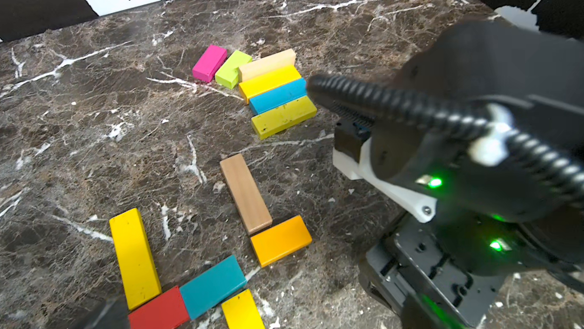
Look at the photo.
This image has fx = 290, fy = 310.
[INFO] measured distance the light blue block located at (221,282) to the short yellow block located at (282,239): 7.3 centimetres
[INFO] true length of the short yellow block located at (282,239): 5.9 centimetres
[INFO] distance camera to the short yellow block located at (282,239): 30.0 centimetres
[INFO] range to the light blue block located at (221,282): 27.8 centimetres
